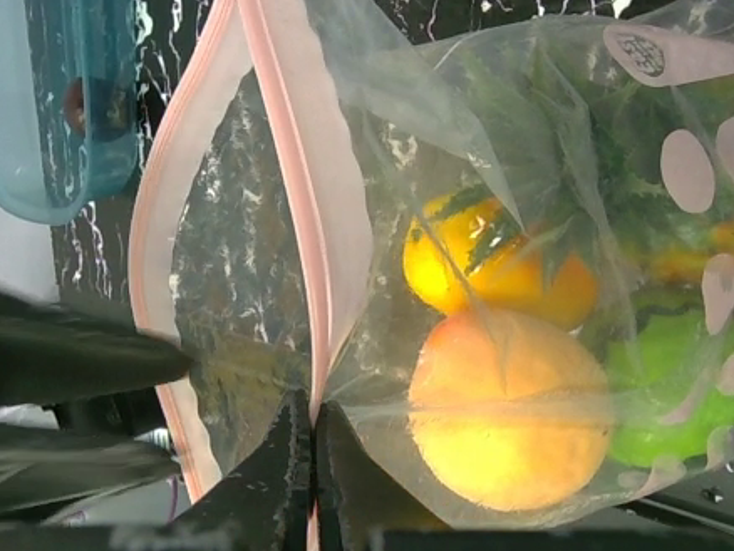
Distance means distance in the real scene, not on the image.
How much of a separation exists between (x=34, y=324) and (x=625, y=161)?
0.203 meters

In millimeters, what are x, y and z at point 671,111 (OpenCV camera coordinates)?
(111, -59, 251)

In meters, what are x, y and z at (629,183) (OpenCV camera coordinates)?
(0.094, -0.033, 0.246)

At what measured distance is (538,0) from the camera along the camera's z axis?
39.7 cm

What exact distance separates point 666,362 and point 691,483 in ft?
0.576

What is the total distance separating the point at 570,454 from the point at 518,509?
0.029 m

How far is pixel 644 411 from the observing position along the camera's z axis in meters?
0.254

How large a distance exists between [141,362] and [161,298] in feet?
0.083

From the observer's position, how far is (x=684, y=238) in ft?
0.830

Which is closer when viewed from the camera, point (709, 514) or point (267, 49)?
point (267, 49)

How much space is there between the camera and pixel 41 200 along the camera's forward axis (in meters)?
0.721

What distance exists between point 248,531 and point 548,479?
19.5 cm

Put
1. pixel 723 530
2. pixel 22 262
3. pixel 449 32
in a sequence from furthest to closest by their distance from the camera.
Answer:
pixel 22 262 → pixel 449 32 → pixel 723 530

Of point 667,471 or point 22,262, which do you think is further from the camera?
point 22,262

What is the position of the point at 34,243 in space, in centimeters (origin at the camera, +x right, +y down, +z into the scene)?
(-45.1, -4.4, 86.3)

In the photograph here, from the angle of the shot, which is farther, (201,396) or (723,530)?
(723,530)

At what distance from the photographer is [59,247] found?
0.808 m

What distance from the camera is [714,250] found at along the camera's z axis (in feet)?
0.844

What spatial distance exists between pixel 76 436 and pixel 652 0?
0.353 m

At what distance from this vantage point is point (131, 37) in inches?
25.17

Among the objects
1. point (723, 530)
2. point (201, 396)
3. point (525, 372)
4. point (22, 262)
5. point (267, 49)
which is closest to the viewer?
point (267, 49)

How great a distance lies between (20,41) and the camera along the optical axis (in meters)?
0.772

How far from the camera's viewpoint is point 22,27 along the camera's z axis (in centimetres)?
77.0
